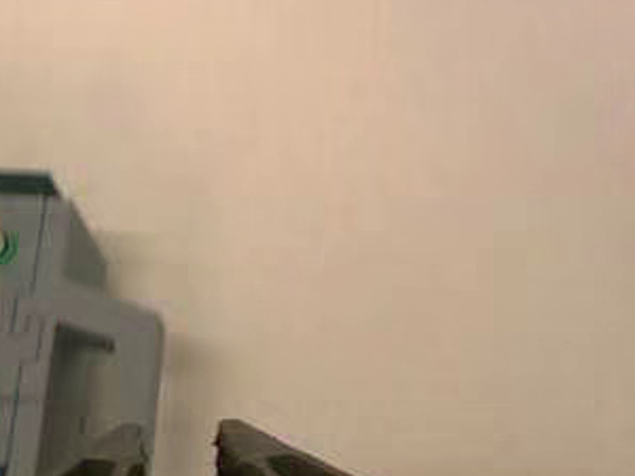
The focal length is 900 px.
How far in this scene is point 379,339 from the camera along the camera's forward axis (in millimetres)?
399

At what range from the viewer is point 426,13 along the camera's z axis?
0.454 metres

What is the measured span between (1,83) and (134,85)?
6.8 centimetres

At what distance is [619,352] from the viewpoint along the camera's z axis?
401 mm

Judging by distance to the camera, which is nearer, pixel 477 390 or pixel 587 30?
pixel 477 390

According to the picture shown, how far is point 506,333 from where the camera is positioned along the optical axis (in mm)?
402

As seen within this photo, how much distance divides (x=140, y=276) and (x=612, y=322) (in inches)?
7.93

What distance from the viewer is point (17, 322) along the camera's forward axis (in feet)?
1.008

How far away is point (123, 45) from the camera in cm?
44.5

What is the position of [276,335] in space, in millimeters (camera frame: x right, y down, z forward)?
(-19, 43, 398)

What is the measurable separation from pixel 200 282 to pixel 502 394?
13.6 cm

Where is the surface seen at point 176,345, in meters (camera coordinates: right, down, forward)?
(-0.063, 0.048, 0.394)

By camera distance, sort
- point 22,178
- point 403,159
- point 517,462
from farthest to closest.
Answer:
point 403,159 → point 517,462 → point 22,178

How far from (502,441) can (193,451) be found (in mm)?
127

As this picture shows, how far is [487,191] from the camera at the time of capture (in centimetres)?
42.4

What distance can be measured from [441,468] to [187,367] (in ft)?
0.373

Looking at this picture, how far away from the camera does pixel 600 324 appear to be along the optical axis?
1.328ft

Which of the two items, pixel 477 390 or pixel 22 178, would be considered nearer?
pixel 22 178

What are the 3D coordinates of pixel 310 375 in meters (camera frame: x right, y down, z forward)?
(-0.004, 0.060, 0.392)

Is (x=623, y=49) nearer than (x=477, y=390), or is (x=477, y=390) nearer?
(x=477, y=390)

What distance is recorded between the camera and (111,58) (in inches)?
17.41

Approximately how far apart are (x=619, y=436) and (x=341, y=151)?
16.8 cm

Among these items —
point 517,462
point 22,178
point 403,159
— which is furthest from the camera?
point 403,159
